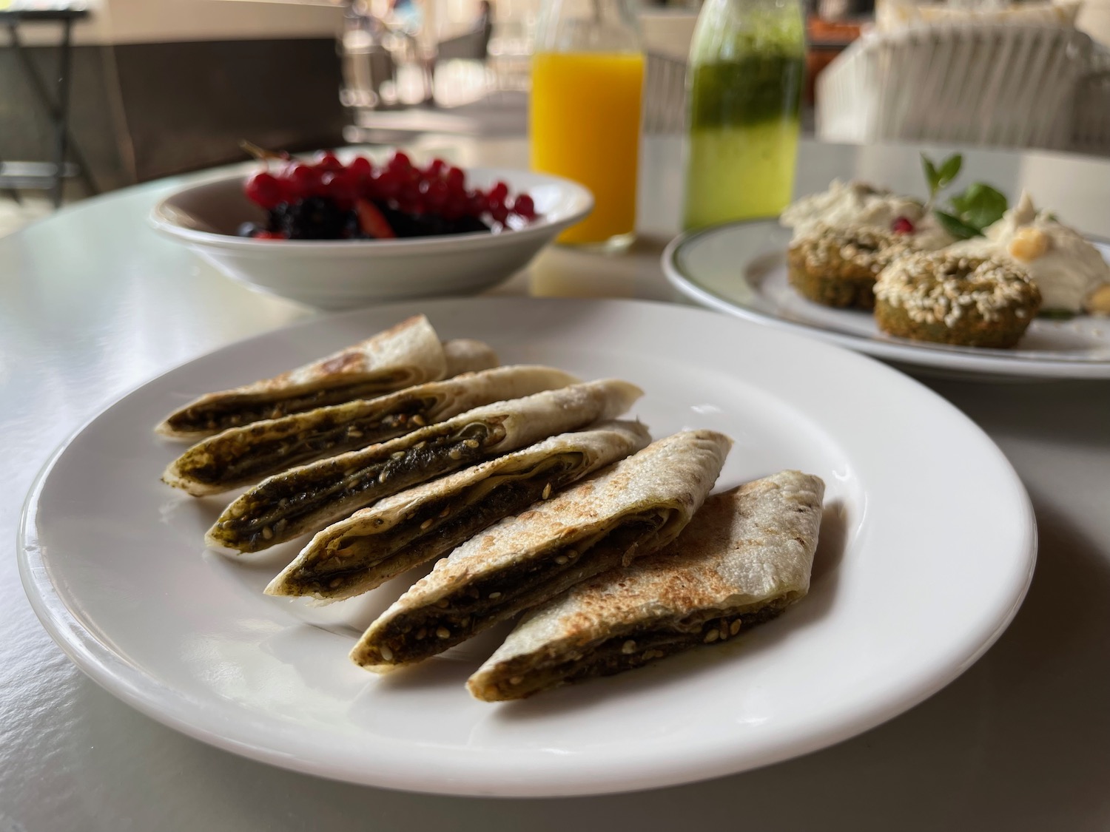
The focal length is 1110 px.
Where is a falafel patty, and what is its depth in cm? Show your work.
Location: (954, 299)
Edges: (875, 295), (1039, 306)
Size in the image = √((1039 - 875)² + (306 - 295)²) = 164 px
Actual size ≈ 6.1 cm
Depth = focal length × actual size / size in the image = 1110 × 6.1 / 164 = 41.3 cm
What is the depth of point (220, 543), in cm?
29.7
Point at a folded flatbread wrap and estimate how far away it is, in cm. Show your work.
Location: (408, 463)
Edges: (206, 539), (635, 386)
Size in the image = √((635 - 206)² + (539 - 386)²) = 455 px
Actual size ≈ 12.8 cm
Depth = focal length × actual size / size in the image = 1110 × 12.8 / 455 = 31.2 cm
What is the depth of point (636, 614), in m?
0.254
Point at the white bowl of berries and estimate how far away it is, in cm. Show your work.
Location: (371, 225)
Edges: (157, 228), (587, 212)
Size in the image = √((587 - 157)² + (228 - 212)²) = 430 px
Actual size ≈ 17.9 cm
Depth = focal length × actual size / size in the image = 1110 × 17.9 / 430 = 46.2 cm
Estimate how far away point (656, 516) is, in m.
0.281
